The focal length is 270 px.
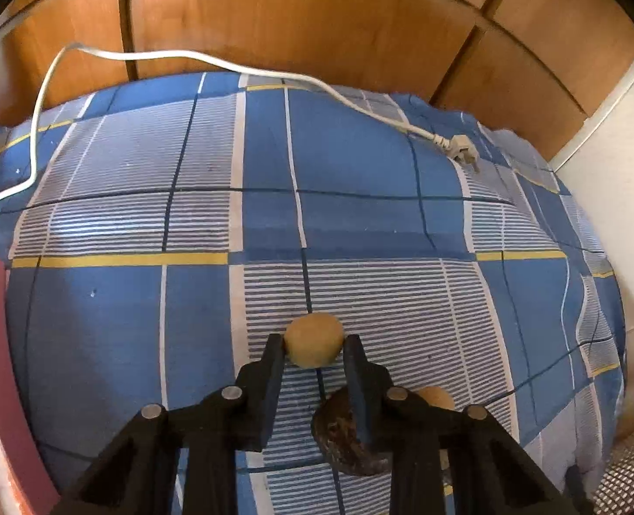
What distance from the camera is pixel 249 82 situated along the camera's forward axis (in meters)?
0.20

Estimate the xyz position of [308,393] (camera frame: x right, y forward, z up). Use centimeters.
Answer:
(-0.4, 11.7, -6.5)

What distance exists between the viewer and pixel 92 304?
4.09 inches

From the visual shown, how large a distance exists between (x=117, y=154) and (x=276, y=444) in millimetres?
216

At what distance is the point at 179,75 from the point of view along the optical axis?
196 mm

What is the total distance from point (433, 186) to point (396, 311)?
0.339 ft

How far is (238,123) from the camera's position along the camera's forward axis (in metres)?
0.18

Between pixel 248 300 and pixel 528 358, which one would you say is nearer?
pixel 248 300

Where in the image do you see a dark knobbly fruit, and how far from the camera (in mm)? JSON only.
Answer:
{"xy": [345, 440], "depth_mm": 90}

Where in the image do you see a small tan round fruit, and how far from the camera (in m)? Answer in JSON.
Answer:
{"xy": [313, 338], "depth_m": 0.110}

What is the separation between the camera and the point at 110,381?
0.09m

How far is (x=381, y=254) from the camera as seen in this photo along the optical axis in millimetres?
163

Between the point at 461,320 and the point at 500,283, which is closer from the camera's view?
the point at 461,320

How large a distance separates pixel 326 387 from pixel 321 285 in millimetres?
54

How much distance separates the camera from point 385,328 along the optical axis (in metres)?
0.14

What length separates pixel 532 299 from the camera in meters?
0.18

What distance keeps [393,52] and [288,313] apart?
0.31 m

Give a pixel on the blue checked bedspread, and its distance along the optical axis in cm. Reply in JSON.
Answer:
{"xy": [358, 211], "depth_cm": 17.4}

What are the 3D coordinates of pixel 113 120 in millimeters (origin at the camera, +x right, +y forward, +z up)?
(-178, 162, 124)

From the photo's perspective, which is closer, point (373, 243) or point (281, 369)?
point (281, 369)
